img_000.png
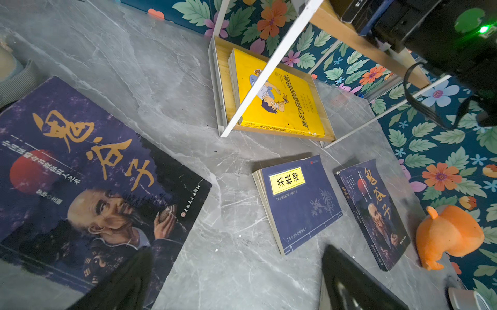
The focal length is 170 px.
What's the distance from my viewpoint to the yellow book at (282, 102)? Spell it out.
thirty-five centimetres
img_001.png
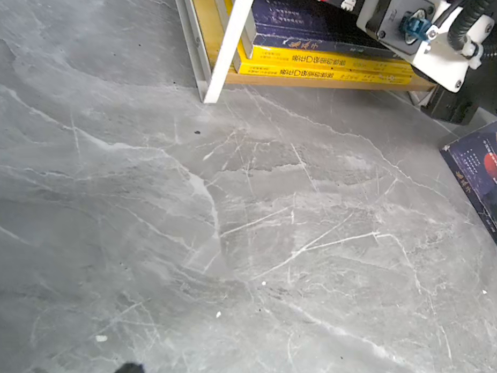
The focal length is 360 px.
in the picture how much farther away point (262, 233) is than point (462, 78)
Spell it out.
six centimetres
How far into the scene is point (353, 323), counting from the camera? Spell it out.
twenty-nine centimetres
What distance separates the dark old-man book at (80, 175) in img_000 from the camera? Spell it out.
eighteen centimetres
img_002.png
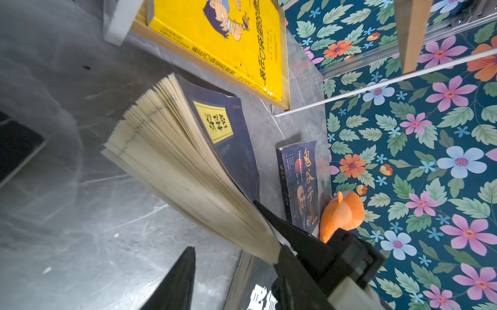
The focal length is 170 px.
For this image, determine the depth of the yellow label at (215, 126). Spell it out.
nineteen centimetres
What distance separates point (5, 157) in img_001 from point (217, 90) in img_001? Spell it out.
fifteen centimetres
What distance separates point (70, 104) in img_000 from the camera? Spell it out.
nineteen centimetres
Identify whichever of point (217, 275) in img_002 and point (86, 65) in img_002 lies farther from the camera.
point (217, 275) in img_002
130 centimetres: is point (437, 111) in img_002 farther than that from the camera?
no
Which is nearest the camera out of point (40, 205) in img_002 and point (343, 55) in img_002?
point (40, 205) in img_002
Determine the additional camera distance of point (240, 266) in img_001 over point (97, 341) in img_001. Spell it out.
four centimetres
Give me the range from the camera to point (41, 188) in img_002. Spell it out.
eleven centimetres
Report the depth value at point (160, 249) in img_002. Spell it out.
seventeen centimetres
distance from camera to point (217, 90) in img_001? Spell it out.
thirty-one centimetres
